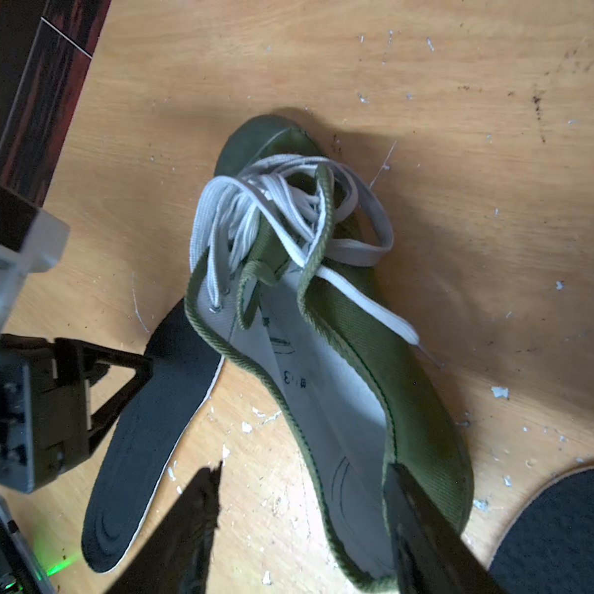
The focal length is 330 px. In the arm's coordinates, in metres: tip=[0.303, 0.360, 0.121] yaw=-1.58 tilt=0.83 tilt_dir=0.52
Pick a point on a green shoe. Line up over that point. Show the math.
Green shoe: pixel (281, 236)
Going straight down, the gripper lands at: (385, 432)
Offset right in the image ≈ -0.017 m
Offset up in the image ≈ 0.082 m
Image right, in the arm's axes = (cos(yaw), sin(yaw)) = (cos(-1.58), sin(-1.58)) = (-0.009, -1.000)
Image up, in the arm's axes = (-sin(yaw), cos(yaw)) = (1.000, -0.009)
Move = offset right × image right + offset up × image up = -0.017 × (-0.009, -1.000) + 0.082 × (1.000, -0.009) = (0.082, 0.016) m
Target = tip + move = (0.303, 0.360) + (0.082, 0.016) = (0.385, 0.376) m
Distance to move = √(0.082² + 0.016²) = 0.084 m
Lined up before moving (within 0.02 m)? 0.084 ≥ 0.02, so no
